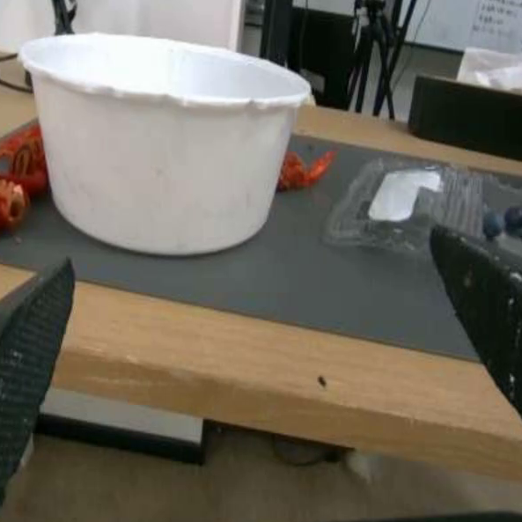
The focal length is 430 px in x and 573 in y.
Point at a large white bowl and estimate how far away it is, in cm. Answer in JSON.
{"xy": [168, 132], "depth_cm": 26.3}
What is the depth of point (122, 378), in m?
0.228
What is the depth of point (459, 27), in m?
2.421
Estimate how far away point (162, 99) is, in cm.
25.2
